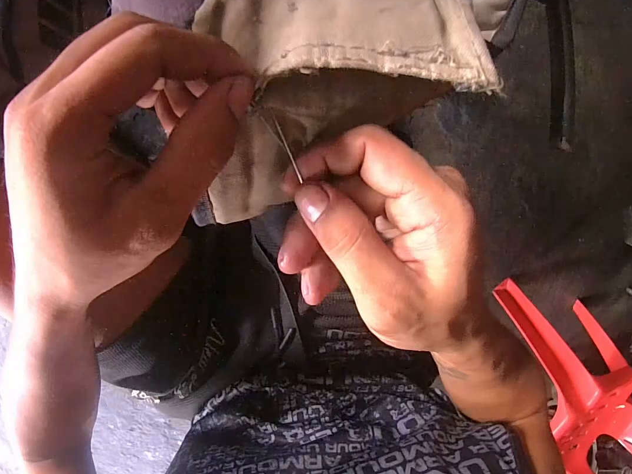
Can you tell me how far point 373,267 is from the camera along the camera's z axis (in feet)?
0.464

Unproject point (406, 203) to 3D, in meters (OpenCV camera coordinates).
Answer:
(0.036, -0.014, 0.142)

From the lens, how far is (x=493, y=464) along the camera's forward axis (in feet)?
0.641

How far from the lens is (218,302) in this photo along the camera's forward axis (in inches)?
13.30

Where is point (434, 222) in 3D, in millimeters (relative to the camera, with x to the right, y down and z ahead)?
(47, -6, 138)

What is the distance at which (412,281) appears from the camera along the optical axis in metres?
0.143

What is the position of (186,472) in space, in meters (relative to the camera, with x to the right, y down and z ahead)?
(-0.095, 0.186, 0.228)

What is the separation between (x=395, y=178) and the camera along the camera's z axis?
14.1 cm

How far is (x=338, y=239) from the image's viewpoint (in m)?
0.144

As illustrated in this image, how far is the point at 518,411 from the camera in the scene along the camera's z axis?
25.0 centimetres

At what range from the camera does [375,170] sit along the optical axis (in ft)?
0.472

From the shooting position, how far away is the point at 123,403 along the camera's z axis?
2.924ft
